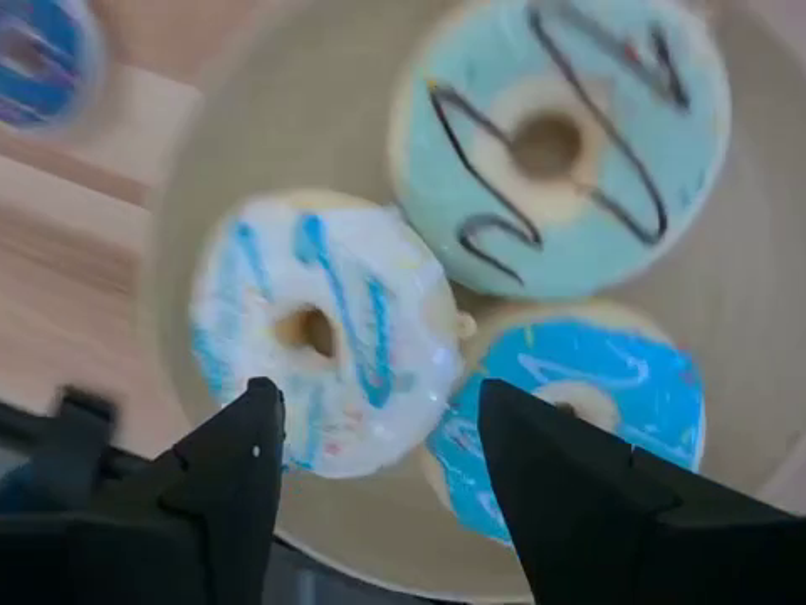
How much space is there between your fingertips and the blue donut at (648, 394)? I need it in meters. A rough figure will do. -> Around 0.08 m, I'd say.
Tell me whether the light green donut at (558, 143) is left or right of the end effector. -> Right, that's it.
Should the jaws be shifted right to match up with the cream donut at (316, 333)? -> No
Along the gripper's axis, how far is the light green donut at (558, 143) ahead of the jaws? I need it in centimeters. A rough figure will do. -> Something like 5 cm.
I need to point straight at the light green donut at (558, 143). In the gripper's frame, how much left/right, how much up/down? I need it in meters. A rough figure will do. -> Go 0.05 m to the right and 0.05 m up.
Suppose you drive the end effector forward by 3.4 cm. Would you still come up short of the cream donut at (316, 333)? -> Yes
